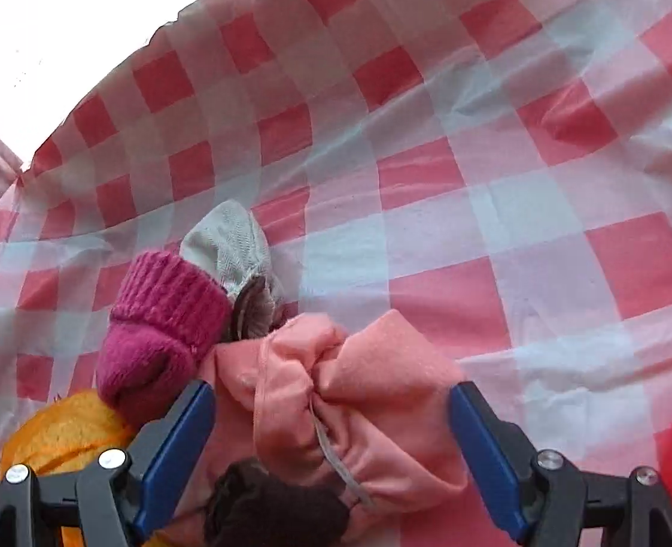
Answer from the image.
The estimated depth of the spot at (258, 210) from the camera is 29.6 centimeters.
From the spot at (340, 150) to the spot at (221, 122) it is 14.5 centimeters.
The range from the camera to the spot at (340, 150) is 28.4 centimeters.
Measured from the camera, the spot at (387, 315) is 13.5 centimeters away.
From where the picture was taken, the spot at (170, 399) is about 12.3 centimeters away.
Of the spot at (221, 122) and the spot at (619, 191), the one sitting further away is the spot at (221, 122).
